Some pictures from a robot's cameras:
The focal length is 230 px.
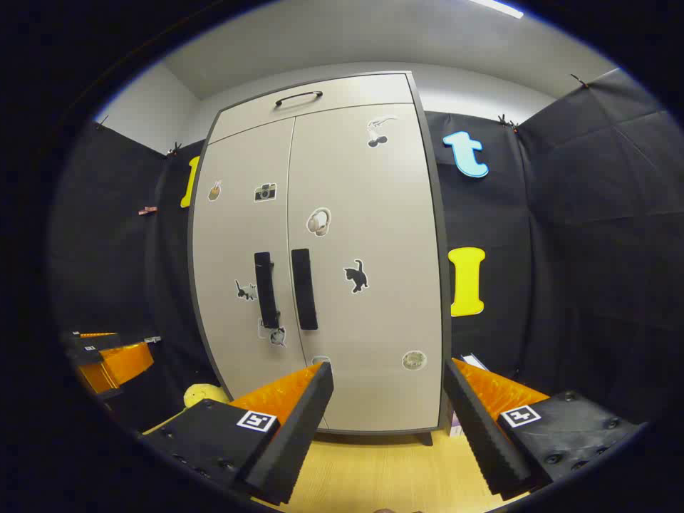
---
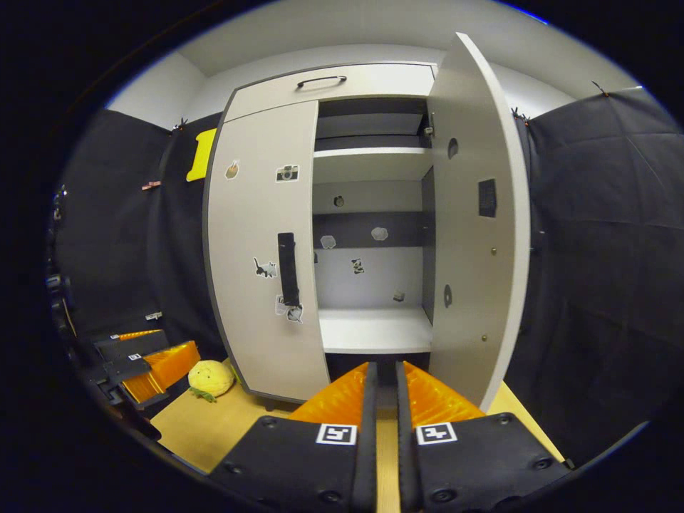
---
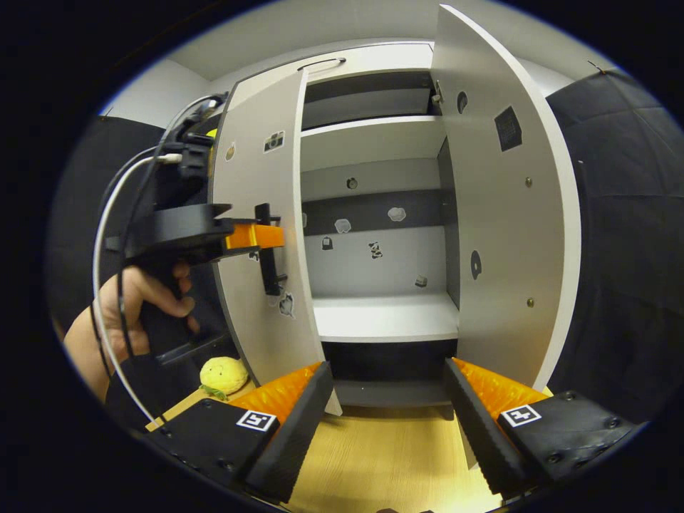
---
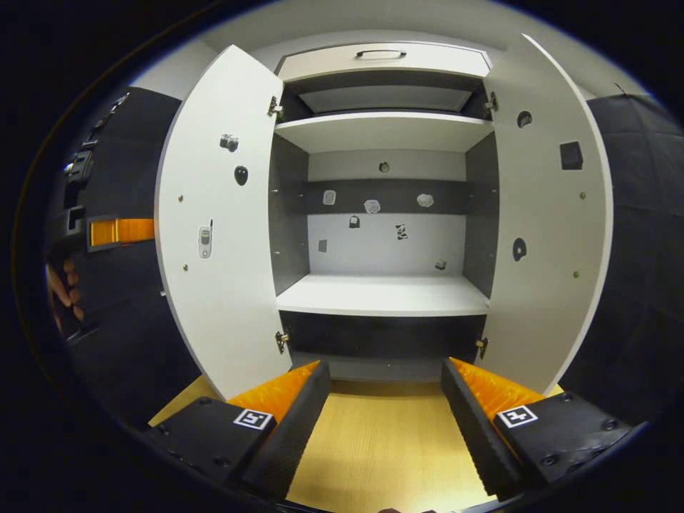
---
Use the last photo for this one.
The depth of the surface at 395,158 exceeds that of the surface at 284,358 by 0.109 m.
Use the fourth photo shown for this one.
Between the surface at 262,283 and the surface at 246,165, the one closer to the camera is the surface at 246,165.
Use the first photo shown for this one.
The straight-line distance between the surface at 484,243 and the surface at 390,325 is 0.706 m.
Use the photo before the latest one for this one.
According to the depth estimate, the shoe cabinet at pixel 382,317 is 0.476 m from the camera.
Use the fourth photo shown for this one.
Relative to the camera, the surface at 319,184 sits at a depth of 0.679 m.
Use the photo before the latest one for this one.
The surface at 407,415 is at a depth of 0.433 m.
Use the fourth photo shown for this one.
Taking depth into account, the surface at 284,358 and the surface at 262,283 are 0.225 m apart.
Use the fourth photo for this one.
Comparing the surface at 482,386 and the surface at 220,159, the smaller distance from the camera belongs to the surface at 482,386.
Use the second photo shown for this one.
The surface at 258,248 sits 0.422 m from the camera.
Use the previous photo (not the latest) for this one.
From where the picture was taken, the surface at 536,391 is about 0.062 m away.
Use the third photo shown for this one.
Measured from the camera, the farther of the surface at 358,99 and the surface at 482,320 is the surface at 358,99.
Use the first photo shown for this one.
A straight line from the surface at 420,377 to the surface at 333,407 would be 0.197 m long.
